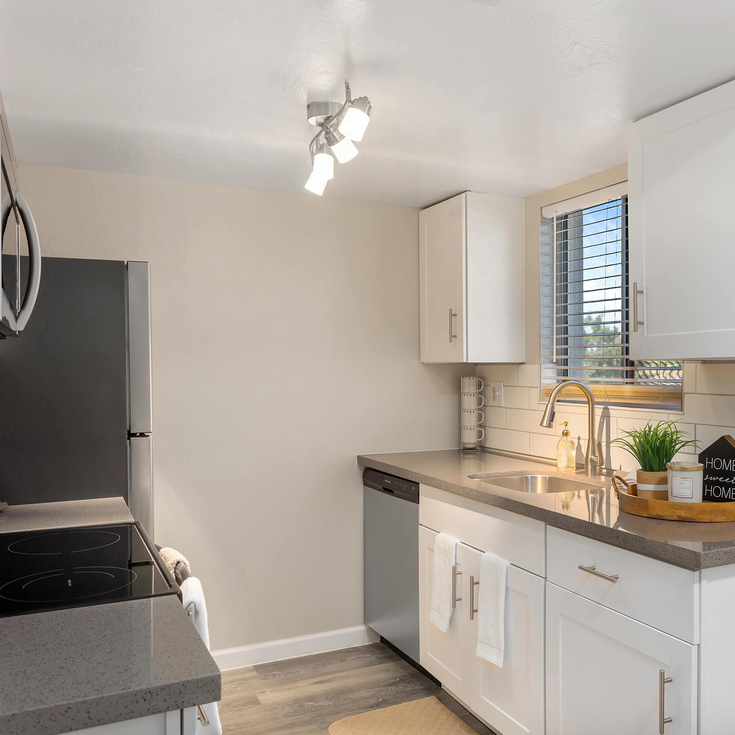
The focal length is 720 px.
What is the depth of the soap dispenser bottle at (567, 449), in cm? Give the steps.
Endpoints: (566, 421), (566, 471)
True size ≈ 21.6 cm
Size in the image = 471 − 421 = 50 px
Depth = focal length × true size ÷ size in the image = 720 × 21.6 ÷ 50 = 311.0 cm
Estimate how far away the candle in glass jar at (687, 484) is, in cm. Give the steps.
Endpoints: (685, 461), (685, 502)
True size ≈ 11.5 cm
Size in the image = 502 − 461 = 41 px
Depth = focal length × true size ÷ size in the image = 720 × 11.5 ÷ 41 = 202.0 cm
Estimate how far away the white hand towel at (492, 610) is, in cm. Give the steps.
Endpoints: (495, 554), (489, 662)
True size ≈ 37.0 cm
Size in the image = √((495 − 489)² + (662 − 554)²) = 108 px
Depth = focal length × true size ÷ size in the image = 720 × 37.0 ÷ 108 = 246.7 cm
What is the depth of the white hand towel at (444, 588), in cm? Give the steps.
Endpoints: (446, 533), (439, 631)
True size ≈ 37.8 cm
Size in the image = √((446 − 439)² + (631 − 533)²) = 98 px
Depth = focal length × true size ÷ size in the image = 720 × 37.8 ÷ 98 = 277.7 cm
